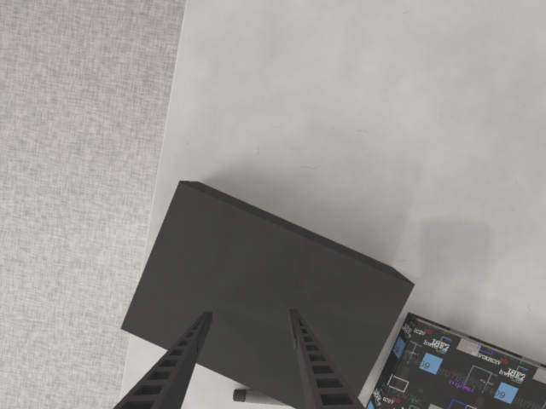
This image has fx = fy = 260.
Comparing the box seen at (260, 293) and the spot at (433, 296), the more distant object is the spot at (433, 296).
The estimated depth of the spot at (45, 268) from the camera is 1047mm.
Judging by eye, the spot at (184, 251) is 162mm from the camera.
Measured from the camera, the spot at (409, 46) is 179mm away.
The spot at (490, 385) sits 180mm from the camera.
Measured in 3D, the distance from the spot at (45, 268) to the box seen at (260, 293) is 1290mm.
In this image, the depth of the spot at (401, 252) is roughly 189mm.
